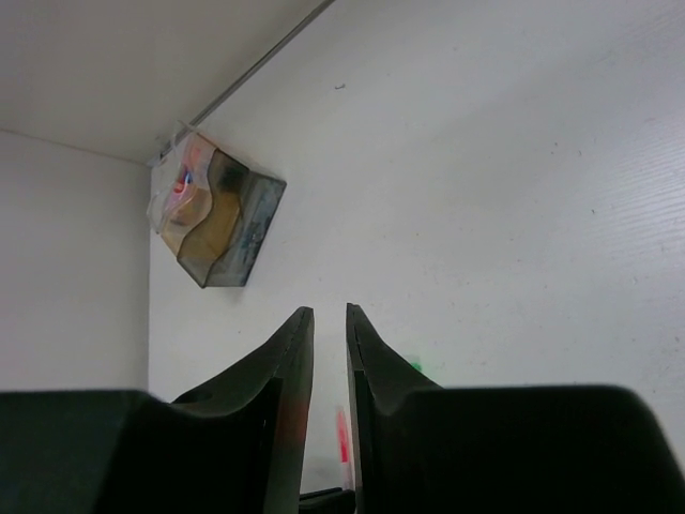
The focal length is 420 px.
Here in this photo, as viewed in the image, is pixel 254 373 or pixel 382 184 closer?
pixel 254 373

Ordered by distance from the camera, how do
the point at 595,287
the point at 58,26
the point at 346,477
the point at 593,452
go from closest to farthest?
the point at 593,452 → the point at 595,287 → the point at 346,477 → the point at 58,26

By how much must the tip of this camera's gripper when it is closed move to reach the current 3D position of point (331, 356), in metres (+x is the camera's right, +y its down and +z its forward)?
(-0.008, 0.079, 0.286)

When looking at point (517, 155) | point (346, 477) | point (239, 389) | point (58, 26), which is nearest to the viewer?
point (239, 389)

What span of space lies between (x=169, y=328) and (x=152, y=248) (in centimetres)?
17.5

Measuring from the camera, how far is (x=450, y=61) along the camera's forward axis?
1.239 feet

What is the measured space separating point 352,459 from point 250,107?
48.0 cm

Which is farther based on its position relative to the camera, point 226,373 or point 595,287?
point 595,287

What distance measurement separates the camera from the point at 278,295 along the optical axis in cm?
50.8

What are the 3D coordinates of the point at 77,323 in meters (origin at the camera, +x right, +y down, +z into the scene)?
(-0.459, 0.110, 0.721)

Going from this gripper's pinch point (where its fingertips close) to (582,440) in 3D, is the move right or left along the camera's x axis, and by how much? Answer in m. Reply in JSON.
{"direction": "right", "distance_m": 0.023}

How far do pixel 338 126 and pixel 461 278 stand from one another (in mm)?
230

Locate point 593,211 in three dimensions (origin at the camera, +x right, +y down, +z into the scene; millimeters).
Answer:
(168, -33, 283)

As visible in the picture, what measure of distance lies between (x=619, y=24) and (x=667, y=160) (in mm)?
104

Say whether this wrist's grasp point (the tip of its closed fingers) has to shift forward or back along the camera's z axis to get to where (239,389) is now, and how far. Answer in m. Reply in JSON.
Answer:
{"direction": "back", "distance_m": 0.071}

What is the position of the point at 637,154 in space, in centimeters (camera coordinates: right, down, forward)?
(18.8, -6.8, 26.9)

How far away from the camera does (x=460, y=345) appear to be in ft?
1.108

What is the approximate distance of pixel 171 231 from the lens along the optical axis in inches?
24.05

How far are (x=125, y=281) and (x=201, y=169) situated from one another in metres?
0.360

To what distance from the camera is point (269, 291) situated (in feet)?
1.713

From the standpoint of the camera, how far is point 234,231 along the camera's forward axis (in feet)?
1.674

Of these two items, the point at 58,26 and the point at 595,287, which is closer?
the point at 595,287

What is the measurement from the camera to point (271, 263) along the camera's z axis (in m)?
0.525

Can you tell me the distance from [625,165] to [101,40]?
0.626 metres

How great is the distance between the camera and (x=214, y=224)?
534mm

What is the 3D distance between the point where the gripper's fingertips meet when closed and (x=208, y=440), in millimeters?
104

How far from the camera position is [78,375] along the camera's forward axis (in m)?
0.700
